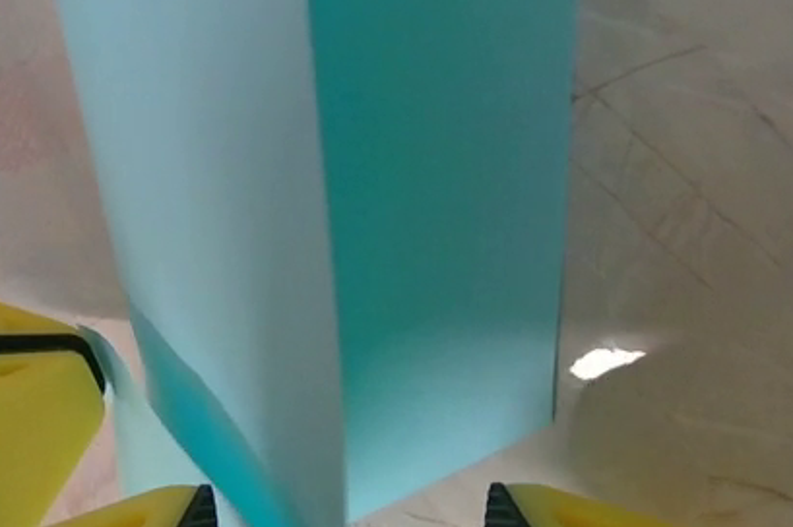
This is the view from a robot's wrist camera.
Determine the lateral and vertical displacement of the end effector required to align it with the paper @ 444,59 in the tool frame. Round it. 1 centimetre right, 5 centimetres up
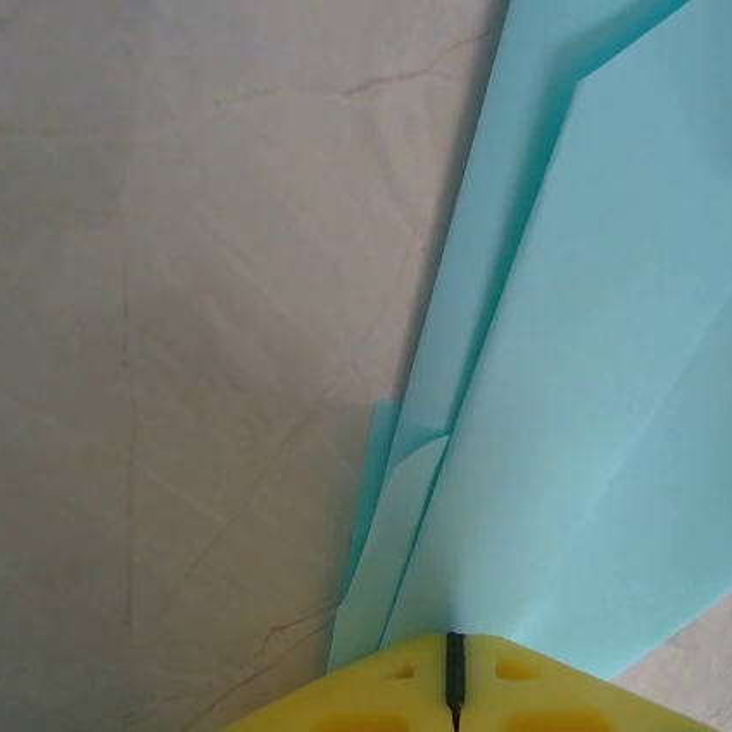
Determine the lateral and vertical displacement of the end effector required to align it with the paper plane @ 686,346 in the tool frame. Round it. 3 centimetres right, 4 centimetres up
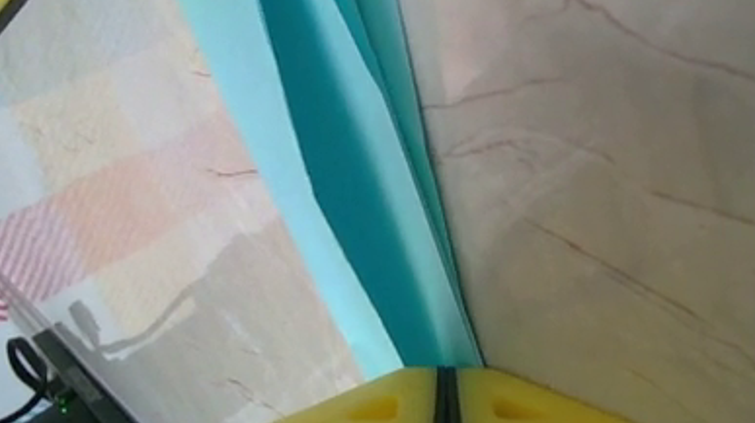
Determine the lateral and vertical displacement of the end effector required to align it with the stacked layers @ 346,115 in the tool frame. Round it. 1 centimetre left, 4 centimetres up
